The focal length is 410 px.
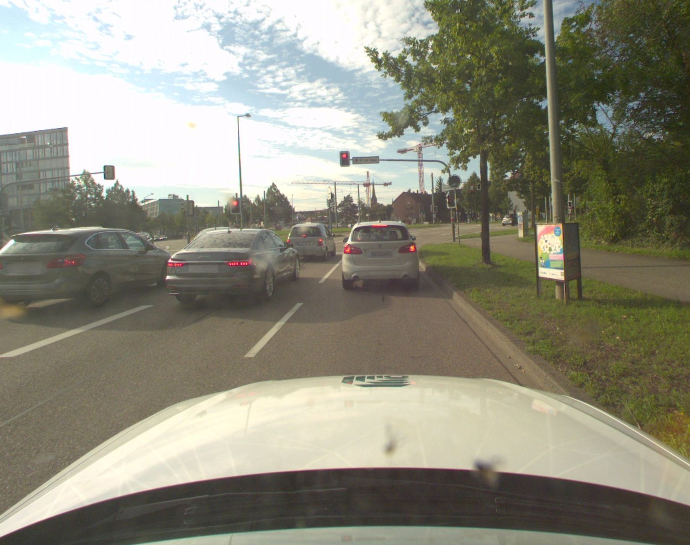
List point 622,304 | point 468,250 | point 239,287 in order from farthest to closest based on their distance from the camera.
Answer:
point 468,250 → point 239,287 → point 622,304

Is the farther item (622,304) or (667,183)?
(667,183)

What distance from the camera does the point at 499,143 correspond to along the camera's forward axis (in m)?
11.9

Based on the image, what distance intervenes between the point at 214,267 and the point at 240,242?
88 centimetres

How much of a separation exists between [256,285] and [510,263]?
7210 millimetres

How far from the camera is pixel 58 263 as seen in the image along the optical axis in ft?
25.6

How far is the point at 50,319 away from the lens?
24.6 ft

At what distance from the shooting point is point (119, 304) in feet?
28.5

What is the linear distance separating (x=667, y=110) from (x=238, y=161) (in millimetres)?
26295

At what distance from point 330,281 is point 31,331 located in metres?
6.19

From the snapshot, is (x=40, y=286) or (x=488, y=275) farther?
(x=488, y=275)

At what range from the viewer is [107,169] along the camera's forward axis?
91.9 ft

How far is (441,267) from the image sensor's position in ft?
37.5

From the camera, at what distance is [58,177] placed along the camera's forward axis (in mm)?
27864

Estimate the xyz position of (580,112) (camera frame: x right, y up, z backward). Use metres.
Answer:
(4.87, 3.23, -7.77)

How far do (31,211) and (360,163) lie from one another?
63.4 meters

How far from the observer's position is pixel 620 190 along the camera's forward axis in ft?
42.1

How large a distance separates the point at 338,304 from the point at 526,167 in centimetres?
2823

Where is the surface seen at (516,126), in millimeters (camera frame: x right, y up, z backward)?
(4138, 3466, -9213)

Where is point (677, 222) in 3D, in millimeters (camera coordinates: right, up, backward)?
(8935, 1320, -10320)

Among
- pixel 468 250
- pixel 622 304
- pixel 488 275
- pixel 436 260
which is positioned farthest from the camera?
pixel 468 250

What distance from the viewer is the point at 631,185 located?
1469cm

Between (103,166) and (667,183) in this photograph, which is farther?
(103,166)
